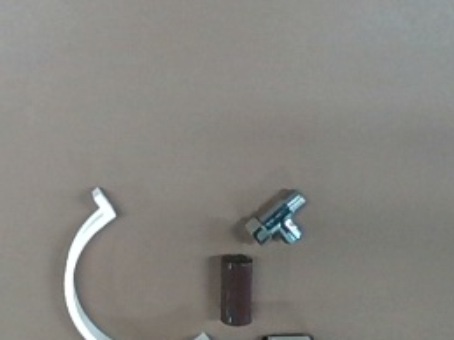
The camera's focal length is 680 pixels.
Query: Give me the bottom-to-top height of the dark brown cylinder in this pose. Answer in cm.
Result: Approximately 2.4 cm.
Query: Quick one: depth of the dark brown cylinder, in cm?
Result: Approximately 62.2 cm.
